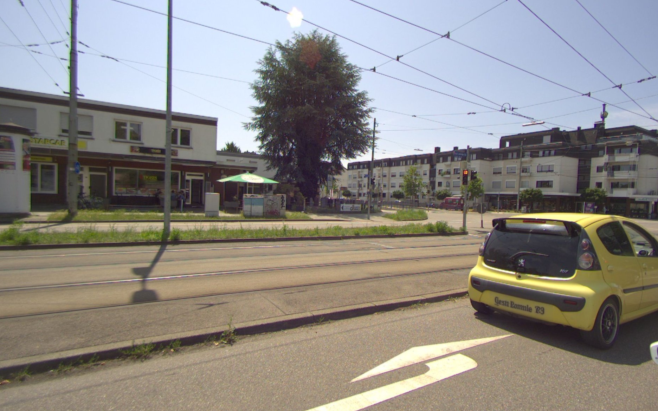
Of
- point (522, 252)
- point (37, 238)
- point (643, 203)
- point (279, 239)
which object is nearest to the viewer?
point (522, 252)

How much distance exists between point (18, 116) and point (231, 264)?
22.8 metres

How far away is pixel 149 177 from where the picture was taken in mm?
26687

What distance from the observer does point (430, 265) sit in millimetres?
7956

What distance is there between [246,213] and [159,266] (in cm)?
1576

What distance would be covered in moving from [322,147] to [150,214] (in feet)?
68.4

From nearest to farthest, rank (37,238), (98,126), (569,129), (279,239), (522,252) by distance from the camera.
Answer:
1. (522,252)
2. (37,238)
3. (279,239)
4. (98,126)
5. (569,129)

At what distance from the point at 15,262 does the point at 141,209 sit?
1629cm

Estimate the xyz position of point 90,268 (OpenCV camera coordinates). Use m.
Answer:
(-4.39, 1.12, 6.40)

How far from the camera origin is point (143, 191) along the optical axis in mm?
26539

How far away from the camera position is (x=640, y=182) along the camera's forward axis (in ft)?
185

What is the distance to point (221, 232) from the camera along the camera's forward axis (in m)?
10.9

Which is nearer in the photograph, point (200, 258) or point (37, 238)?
point (200, 258)

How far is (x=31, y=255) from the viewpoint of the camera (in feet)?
24.6

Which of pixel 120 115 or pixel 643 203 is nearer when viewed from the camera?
pixel 120 115

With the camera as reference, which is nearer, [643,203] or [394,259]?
[394,259]

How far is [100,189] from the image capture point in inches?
1019

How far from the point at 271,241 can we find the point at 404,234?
5.88 meters

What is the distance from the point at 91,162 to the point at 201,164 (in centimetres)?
745

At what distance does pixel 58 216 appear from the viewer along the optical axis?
16452 mm

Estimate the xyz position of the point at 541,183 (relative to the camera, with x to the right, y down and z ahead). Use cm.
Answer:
(3964, -394, 6427)

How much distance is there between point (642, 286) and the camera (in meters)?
4.30

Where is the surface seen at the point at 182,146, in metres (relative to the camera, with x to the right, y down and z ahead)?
(-10.94, -4.24, 25.90)
